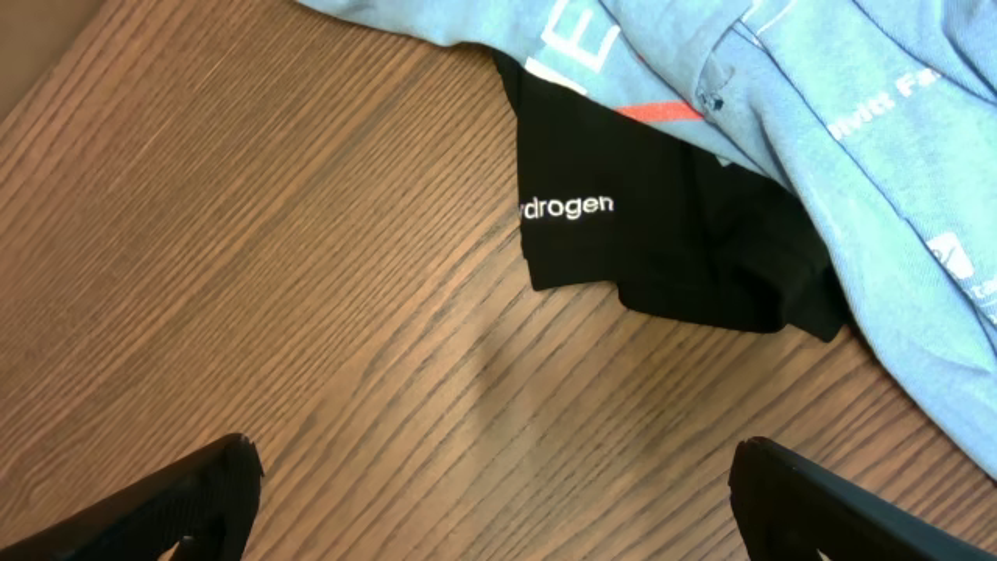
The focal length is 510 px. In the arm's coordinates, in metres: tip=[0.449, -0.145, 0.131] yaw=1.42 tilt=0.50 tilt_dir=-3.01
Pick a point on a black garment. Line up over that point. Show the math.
Black garment: pixel (651, 218)
Spot straight below the gripper: (541, 368)
Gap right in the picture ≈ 0.049 m
Gap up in the picture ≈ 0.066 m
Picture right, in the arm's axes = (cos(yaw), sin(yaw)) = (cos(1.42), sin(1.42)) = (0.150, 0.989)
Picture up, in the arm's axes = (-sin(yaw), cos(yaw)) = (-0.989, 0.150)
Move = gap right × picture right + gap up × picture up = 0.049 × (0.150, 0.989) + 0.066 × (-0.989, 0.150) = (-0.058, 0.058) m
Goal = tip + move = (0.449, -0.145) + (-0.058, 0.058) = (0.391, -0.087) m
Distance to move = √((-0.058)² + 0.058²) = 0.082 m
Already lined up (within 0.02 m)? 0.082 ≥ 0.02, so no
